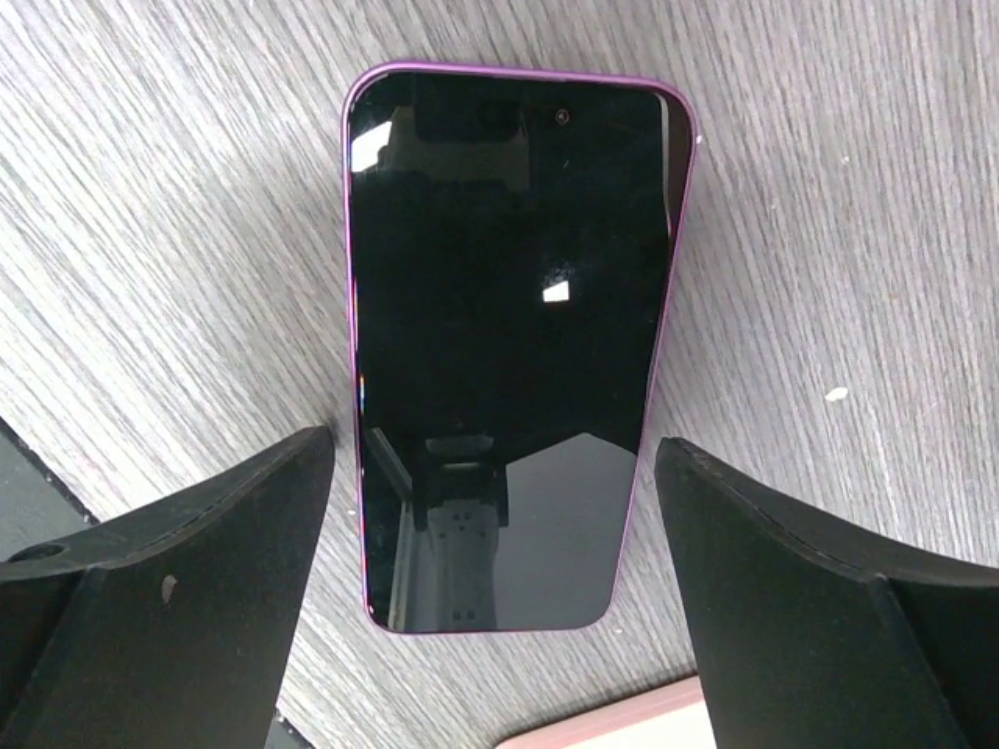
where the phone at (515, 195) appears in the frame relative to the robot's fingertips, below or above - Above.
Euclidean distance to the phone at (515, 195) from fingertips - 6 cm.
